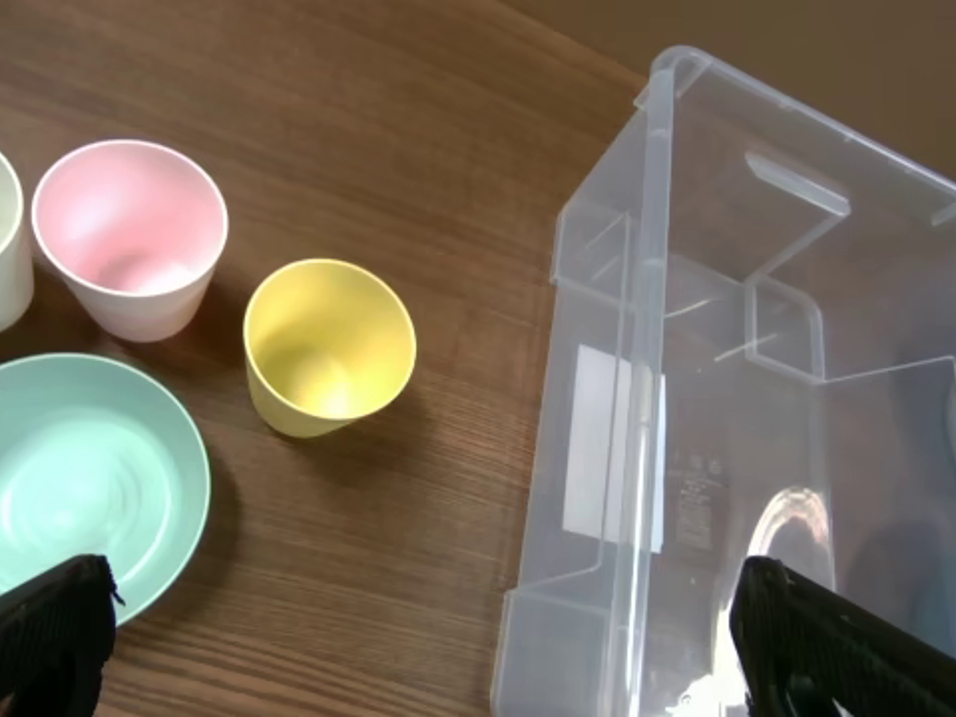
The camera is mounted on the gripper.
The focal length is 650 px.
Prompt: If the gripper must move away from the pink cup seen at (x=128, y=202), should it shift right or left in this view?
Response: right

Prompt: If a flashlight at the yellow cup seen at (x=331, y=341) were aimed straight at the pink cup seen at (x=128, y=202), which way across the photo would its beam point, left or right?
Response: left

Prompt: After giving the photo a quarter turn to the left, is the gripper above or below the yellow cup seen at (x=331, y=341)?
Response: above

